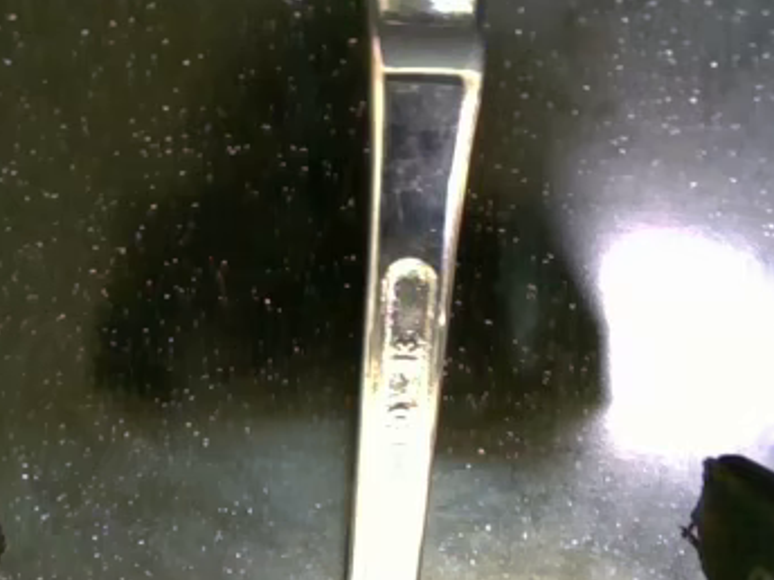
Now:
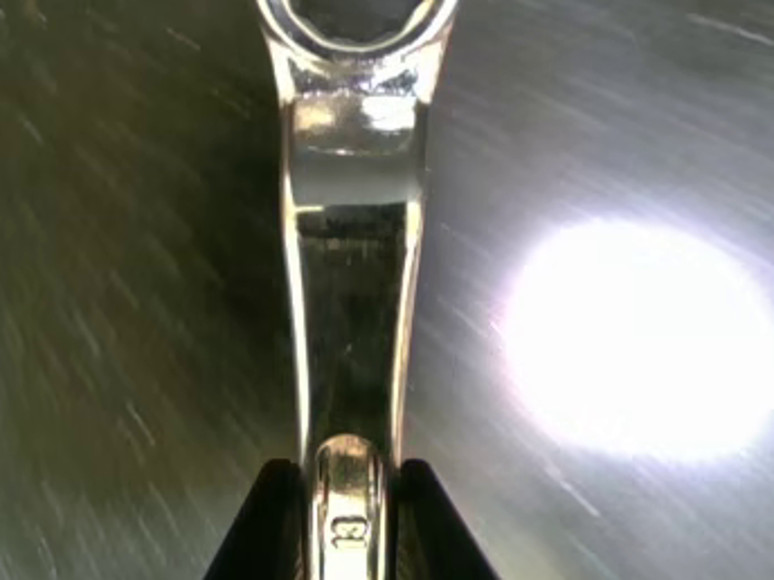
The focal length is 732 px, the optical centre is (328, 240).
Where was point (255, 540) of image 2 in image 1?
on the gripper
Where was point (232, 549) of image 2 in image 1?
on the gripper
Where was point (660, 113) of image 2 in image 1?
out of view
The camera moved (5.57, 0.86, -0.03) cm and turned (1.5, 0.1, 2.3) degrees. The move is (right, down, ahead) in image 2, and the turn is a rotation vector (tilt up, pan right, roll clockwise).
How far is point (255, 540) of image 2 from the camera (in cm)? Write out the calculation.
Same point in image 1: it moves with the camera, so can't triangulate
Estimated depth: about 7.8 cm
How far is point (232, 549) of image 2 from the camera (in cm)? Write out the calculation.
Same point in image 1: it moves with the camera, so can't triangulate
Estimated depth: about 7.5 cm
